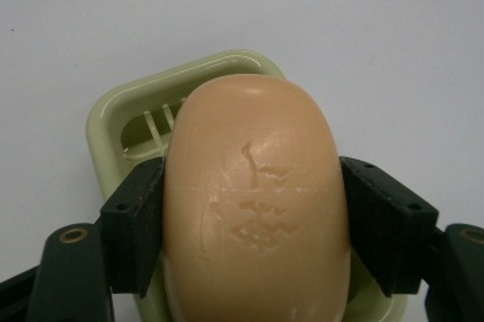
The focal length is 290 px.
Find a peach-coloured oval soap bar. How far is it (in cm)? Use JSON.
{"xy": [256, 244], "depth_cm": 7.3}
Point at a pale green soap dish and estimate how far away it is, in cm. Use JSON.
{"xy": [133, 112], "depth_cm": 12.6}
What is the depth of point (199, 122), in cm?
8.5
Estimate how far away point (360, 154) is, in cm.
14.7
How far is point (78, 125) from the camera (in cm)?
15.0
